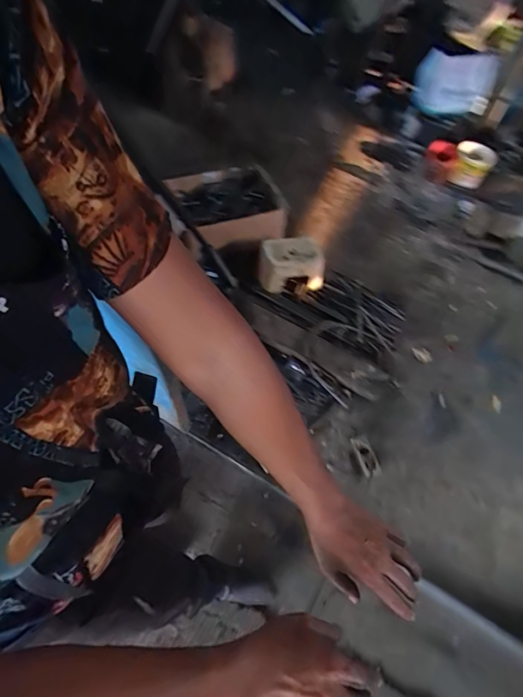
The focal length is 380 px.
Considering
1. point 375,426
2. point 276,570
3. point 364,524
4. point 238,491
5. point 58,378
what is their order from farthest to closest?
point 375,426 → point 238,491 → point 276,570 → point 364,524 → point 58,378

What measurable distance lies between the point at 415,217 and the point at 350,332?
0.886 meters

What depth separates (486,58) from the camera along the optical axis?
68.81 inches

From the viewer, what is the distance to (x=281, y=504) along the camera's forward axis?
1.292 meters

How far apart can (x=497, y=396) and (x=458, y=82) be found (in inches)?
59.33

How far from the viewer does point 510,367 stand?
1.517 meters

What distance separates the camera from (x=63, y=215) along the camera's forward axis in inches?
8.72

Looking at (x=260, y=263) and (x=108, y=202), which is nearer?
(x=108, y=202)

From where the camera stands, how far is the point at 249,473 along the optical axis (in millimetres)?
1349

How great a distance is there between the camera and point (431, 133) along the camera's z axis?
2.074 metres

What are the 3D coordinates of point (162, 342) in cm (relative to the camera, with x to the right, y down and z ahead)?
(-7.9, -0.5, 30.3)

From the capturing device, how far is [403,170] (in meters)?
2.131

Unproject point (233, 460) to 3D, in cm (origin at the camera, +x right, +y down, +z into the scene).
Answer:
(-10.1, 40.4, 137.0)

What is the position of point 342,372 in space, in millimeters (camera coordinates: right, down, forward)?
(324, 96, 1531)

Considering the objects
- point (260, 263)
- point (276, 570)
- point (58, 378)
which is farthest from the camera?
point (260, 263)

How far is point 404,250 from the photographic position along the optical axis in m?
1.940

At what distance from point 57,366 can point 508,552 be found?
1.789m

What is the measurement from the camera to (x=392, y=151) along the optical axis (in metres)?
2.142

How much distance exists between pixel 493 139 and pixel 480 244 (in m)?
0.521

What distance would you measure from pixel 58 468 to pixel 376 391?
1.310m

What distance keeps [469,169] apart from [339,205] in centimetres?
65.1

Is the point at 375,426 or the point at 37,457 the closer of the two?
the point at 37,457

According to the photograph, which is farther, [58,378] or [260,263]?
[260,263]
